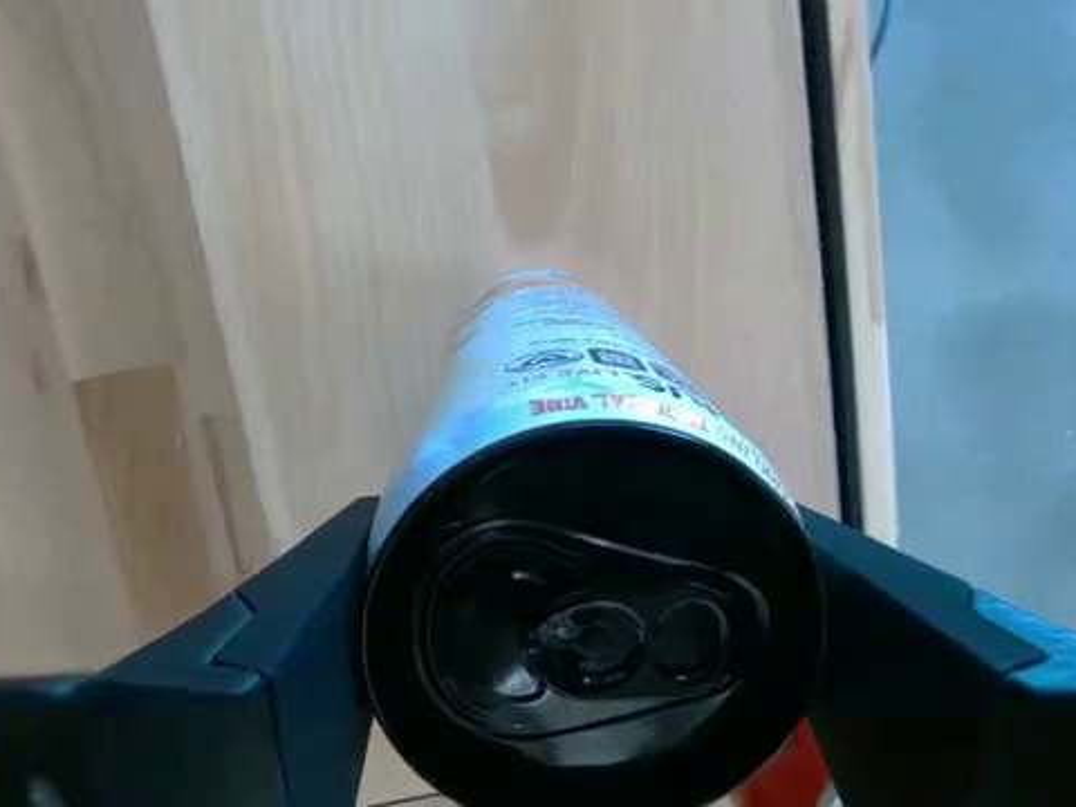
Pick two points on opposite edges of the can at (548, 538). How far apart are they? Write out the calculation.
Actual size ≈ 5.0 cm
Edges: (370, 538), (805, 538)
Size in pixels = 805 − 370 = 435 px
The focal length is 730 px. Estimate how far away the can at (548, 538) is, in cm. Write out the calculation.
Depth = focal length × actual size / size in pixels = 730 × 5.0 / 435 = 8.4 cm
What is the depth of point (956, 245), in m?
1.173
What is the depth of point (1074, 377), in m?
1.235
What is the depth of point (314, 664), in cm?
7.1
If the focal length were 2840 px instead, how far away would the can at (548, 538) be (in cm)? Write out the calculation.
Depth = focal length × actual size / size in pixels = 2840 × 5.0 / 435 = 32.6 cm
